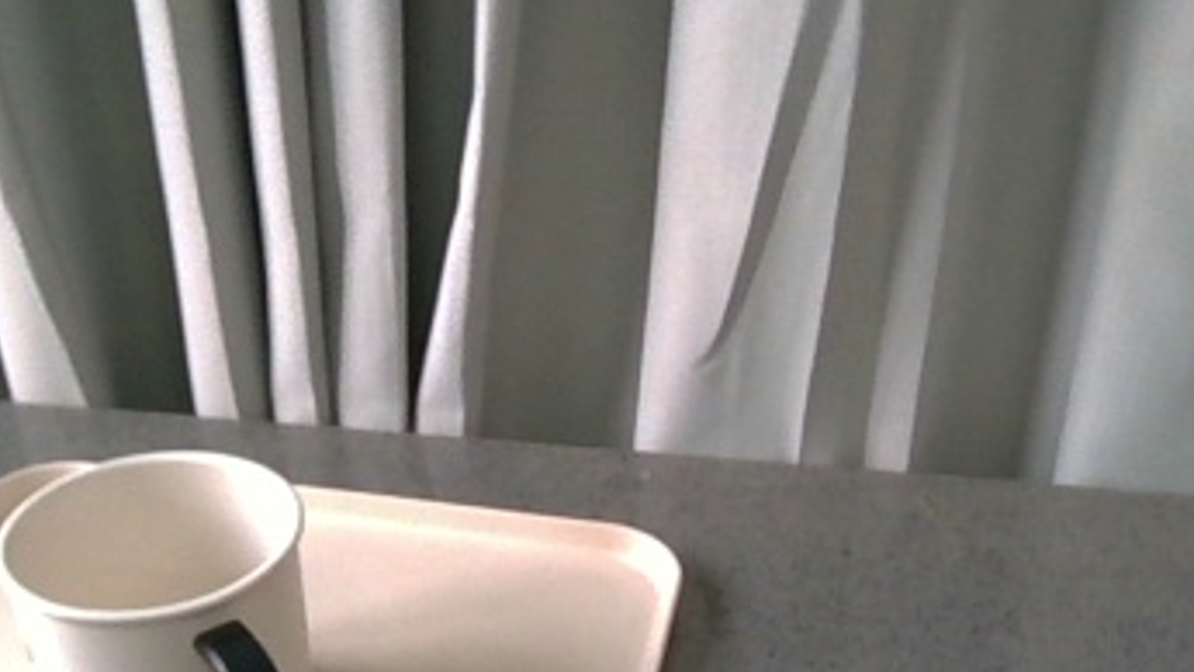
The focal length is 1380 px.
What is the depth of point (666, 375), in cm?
62.2
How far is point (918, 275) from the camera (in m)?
0.571
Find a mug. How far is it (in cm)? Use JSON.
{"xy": [150, 569], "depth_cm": 46.1}
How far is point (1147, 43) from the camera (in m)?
0.509
